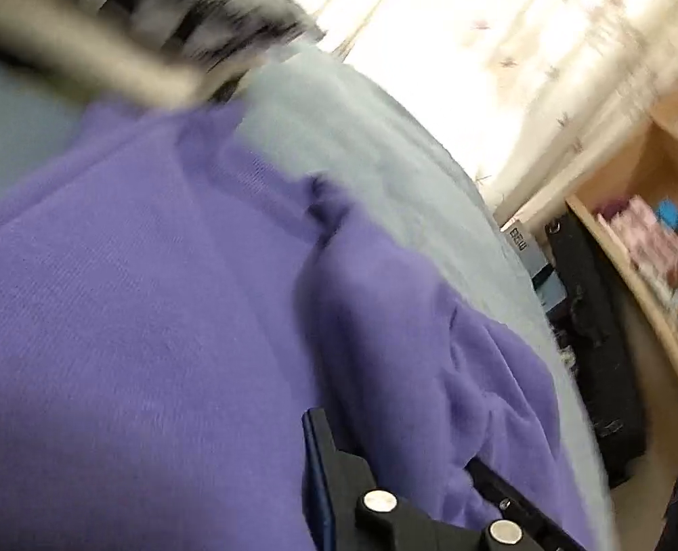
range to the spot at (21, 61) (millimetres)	174
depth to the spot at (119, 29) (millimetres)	183
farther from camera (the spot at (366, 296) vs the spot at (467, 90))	spot at (467, 90)
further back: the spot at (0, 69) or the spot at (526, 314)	spot at (526, 314)
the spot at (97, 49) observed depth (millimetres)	180
